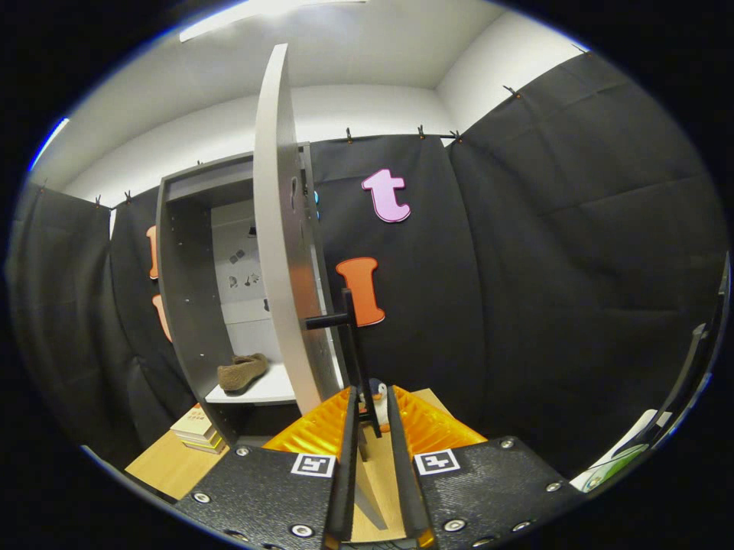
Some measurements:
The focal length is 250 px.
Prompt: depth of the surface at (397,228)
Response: I'd estimate 1157 millimeters.

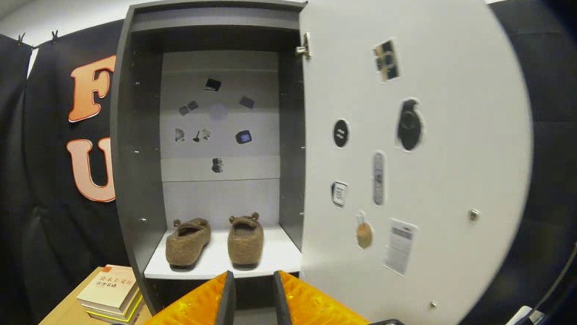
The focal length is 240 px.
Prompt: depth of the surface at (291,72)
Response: I'd estimate 571 millimeters.

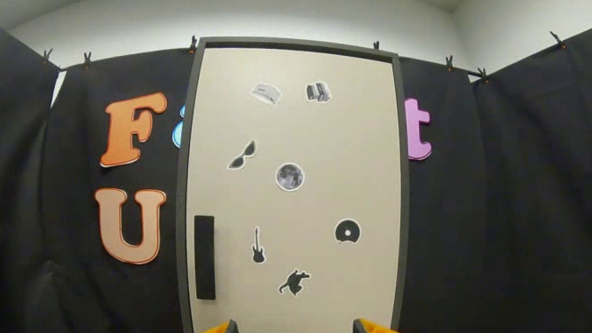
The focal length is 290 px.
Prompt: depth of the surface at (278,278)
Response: I'd estimate 412 millimeters.

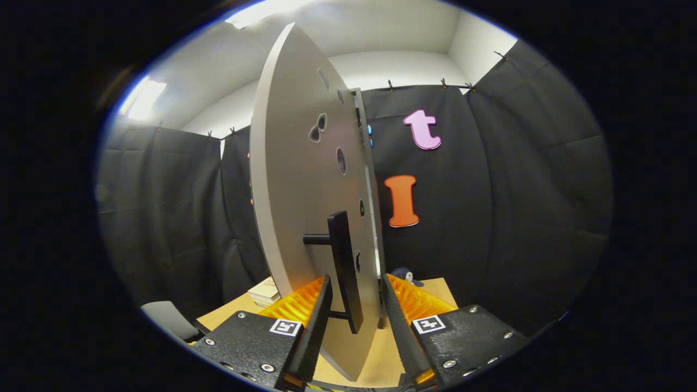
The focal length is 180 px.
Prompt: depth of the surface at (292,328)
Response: I'd estimate 61 millimeters.

